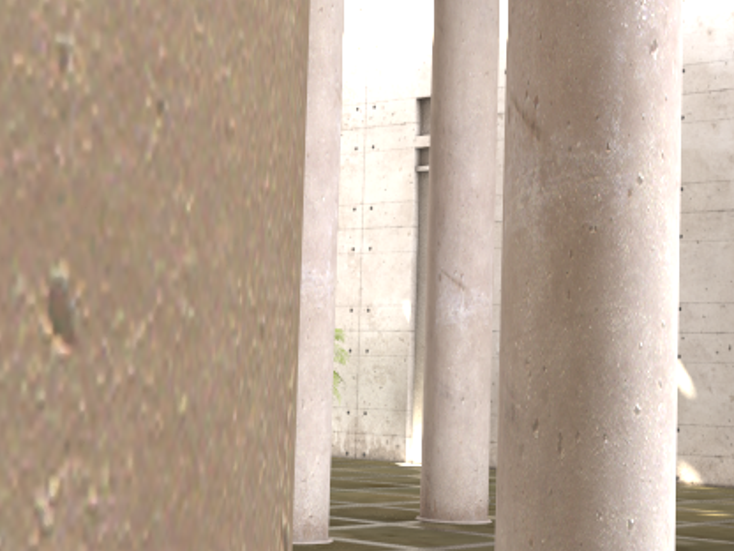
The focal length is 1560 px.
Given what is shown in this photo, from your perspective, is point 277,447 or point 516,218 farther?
point 516,218

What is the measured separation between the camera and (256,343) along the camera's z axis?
1.04 m

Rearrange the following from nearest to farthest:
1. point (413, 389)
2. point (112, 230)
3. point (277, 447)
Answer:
point (112, 230) → point (277, 447) → point (413, 389)

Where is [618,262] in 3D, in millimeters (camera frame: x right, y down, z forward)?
(1089, -58, 6894)

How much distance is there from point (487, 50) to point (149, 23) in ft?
59.0

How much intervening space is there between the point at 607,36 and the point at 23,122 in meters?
6.29

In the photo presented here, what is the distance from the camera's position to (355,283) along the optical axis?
32530 mm

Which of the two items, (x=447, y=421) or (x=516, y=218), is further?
(x=447, y=421)

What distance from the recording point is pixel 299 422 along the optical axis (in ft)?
50.3

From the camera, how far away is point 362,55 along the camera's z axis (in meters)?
32.9

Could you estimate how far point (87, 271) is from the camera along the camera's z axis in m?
0.89

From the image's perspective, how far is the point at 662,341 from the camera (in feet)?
22.9

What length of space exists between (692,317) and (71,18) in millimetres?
27482

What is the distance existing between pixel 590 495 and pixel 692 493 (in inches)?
752

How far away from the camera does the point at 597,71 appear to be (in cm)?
695

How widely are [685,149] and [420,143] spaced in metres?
5.85

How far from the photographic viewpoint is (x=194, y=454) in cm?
96

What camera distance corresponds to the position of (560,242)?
22.8 feet

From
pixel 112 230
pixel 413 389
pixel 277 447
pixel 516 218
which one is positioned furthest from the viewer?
pixel 413 389

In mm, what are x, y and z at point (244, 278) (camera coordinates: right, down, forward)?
(-80, 2, 1016)

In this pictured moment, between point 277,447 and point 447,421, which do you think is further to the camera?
point 447,421

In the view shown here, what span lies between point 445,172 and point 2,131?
17777 millimetres

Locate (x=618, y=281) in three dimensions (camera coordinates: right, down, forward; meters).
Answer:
(1.09, 0.03, 6.89)
